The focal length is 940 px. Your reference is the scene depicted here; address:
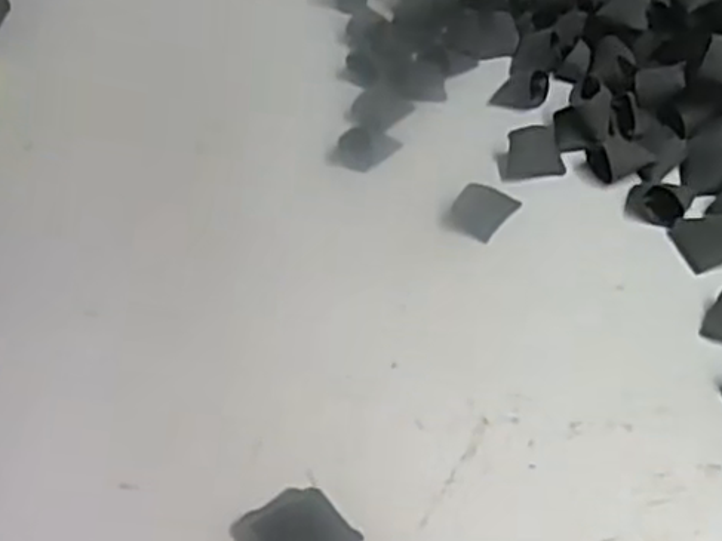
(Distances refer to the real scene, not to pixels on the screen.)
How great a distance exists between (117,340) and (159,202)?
12.4 centimetres

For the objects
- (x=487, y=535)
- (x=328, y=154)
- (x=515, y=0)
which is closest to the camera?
(x=487, y=535)

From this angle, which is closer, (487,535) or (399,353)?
(487,535)

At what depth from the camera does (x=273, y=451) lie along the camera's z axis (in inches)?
21.22

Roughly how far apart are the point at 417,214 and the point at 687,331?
0.20m

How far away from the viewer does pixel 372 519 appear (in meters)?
0.50

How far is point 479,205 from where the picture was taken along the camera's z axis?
65.5 centimetres

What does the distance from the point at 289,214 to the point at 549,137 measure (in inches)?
7.91

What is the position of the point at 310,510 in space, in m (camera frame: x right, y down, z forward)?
(-0.026, 0.129, 0.510)

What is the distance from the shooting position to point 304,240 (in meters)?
0.65

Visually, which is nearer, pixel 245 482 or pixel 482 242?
pixel 245 482

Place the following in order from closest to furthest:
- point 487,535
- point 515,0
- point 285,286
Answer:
point 487,535
point 285,286
point 515,0

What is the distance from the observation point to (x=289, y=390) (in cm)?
56.8

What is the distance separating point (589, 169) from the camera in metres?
0.68

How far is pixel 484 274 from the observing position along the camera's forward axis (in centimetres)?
62.5

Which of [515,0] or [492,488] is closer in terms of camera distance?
[492,488]

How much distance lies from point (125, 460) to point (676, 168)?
0.42 meters

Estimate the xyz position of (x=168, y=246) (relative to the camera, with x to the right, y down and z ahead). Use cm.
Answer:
(-13.0, -1.6, 66.4)

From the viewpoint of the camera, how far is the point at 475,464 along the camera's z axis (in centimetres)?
52.2

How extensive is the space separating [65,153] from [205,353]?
0.25 meters

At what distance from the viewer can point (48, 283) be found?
2.149ft

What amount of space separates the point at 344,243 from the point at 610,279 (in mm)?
181

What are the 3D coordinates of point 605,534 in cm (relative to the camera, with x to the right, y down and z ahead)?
(12.9, 13.9, 48.4)
